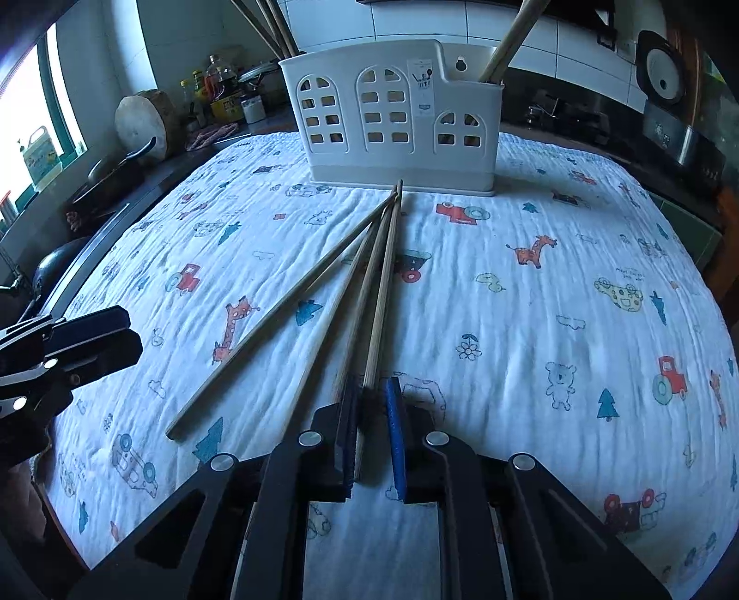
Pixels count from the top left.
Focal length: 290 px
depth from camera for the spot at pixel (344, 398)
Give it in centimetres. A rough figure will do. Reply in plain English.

From where the picture was taken, the spot at pixel (344, 398) is about 10 centimetres away.

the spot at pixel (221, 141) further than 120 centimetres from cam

No.

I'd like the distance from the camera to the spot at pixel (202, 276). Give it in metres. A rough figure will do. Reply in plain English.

The camera is separated from the spot at pixel (202, 276) by 0.21 metres.

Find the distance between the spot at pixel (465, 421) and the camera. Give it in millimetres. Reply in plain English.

The spot at pixel (465, 421) sits 117 millimetres from the camera.

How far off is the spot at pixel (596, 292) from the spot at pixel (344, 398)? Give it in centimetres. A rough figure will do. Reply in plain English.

The direct distance between the spot at pixel (344, 398) and the spot at pixel (596, 292) works out to 18 centimetres.

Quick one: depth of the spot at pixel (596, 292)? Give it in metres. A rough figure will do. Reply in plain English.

Looking through the camera, the spot at pixel (596, 292) is about 0.15 metres away.

